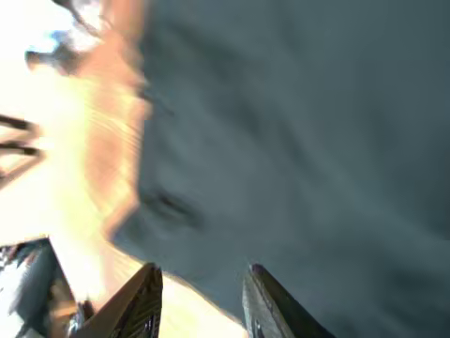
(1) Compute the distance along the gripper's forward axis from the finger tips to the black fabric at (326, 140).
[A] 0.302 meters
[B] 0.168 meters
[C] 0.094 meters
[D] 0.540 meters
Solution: [C]
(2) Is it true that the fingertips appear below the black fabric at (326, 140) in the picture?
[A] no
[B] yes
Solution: [B]
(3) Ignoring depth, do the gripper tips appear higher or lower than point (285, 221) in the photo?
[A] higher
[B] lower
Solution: [B]
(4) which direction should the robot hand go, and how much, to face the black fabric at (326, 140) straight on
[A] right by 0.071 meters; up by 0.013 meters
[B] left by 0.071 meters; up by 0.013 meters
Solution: [A]
